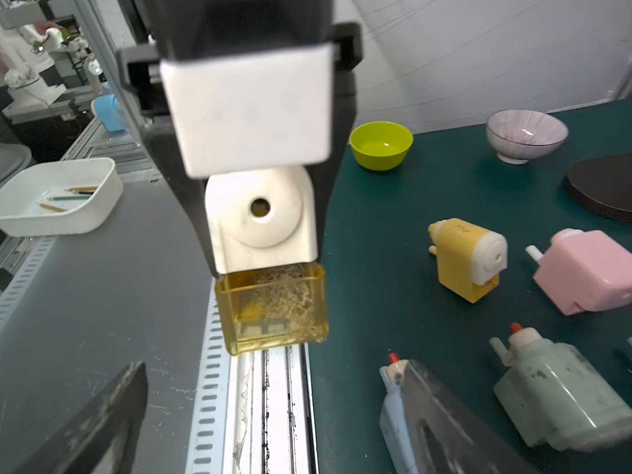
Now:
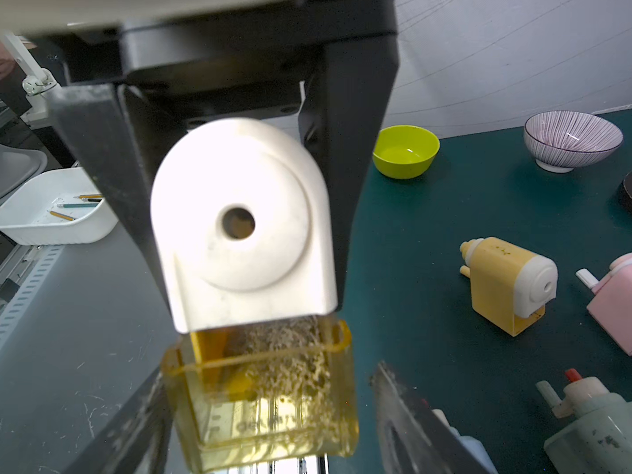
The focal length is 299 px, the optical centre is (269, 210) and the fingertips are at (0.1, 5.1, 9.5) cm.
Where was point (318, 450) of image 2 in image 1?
[302, 340]
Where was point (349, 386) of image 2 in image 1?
[323, 300]
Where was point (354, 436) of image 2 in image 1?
[325, 332]
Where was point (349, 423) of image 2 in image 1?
[323, 325]
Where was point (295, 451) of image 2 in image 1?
[286, 342]
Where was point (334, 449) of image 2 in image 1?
[313, 339]
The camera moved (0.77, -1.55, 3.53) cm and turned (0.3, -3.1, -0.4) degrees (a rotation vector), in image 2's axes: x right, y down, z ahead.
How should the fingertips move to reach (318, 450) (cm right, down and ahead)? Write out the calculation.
Same point in image 1: (302, 340)
Lens distortion: small
Corrected for the turn = (302, 340) rotated by (-0.3, 3.1, 0.4) degrees = (318, 343)
Parallax in y = 343 − 450 = -107 px
Pixels from centre = 343 − 210 = 133 px
Depth = (focal length × move down − pixels from centre × move ahead) / parallax = (299 × (-1.55) − 133 × 3.53) / (-107) = (-463.45 − 469.49) / (-107) = -932.94 / (-107) = 8.7 cm
Right of the camera ≈ 1.4 cm
Down from the camera ≈ 6.6 cm
Offset = (right, down, depth) − fingertips = (1.4, 6.6, 8.7) − (0.1, 5.1, 9.5) = (1.3, 1.5, -0.8) cm
Between the fingers? yes
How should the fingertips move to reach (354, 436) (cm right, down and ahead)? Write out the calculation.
Same point in image 1: (325, 332)
Lens distortion: small
Corrected for the turn = (325, 332) rotated by (-0.3, 3.1, 0.4) degrees = (341, 336)
Parallax in y = 336 − 436 = -100 px
Pixels from centre = 336 − 210 = 126 px
Depth = (focal length × move down − pixels from centre × move ahead) / parallax = (299 × (-1.55) − 126 × 3.53) / (-100) = (-463.45 − 444.78) / (-100) = -908.23 / (-100) = 9.1 cm
Right of the camera ≈ 2.5 cm
Down from the camera ≈ 6.4 cm
Offset = (right, down, depth) − fingertips = (2.5, 6.4, 9.1) − (0.1, 5.1, 9.5) = (2.4, 1.3, -0.4) cm
Between the fingers? maybe
